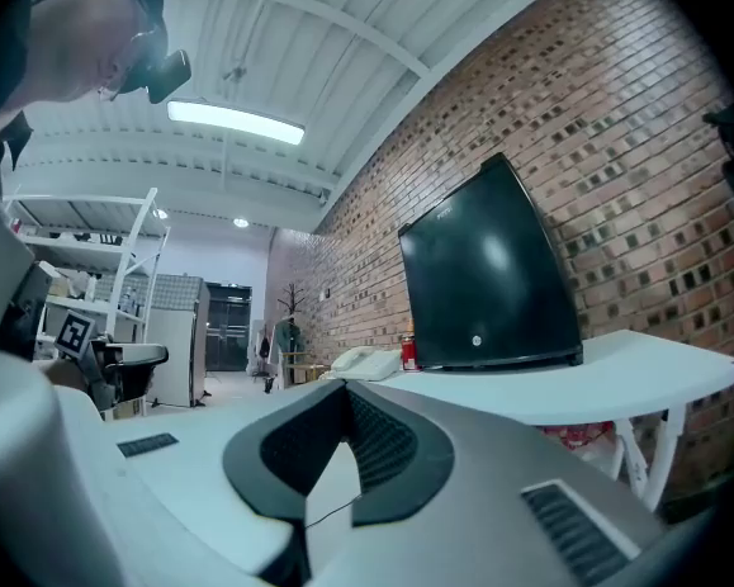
### What distance is the point at (503, 287) from the camera at? Answer in metres.
About 0.37 meters.

### Which object lies further away from the lens, the point at (502, 354) or the point at (265, 241)?
The point at (265, 241).

### depth of the point at (228, 275)
Answer in metres.
About 5.04 meters.

### Which is further off, the point at (301, 331) or the point at (429, 264)?
The point at (301, 331).

### From the camera, how far is the point at (288, 154)? Answer in metres.
About 1.79 meters.

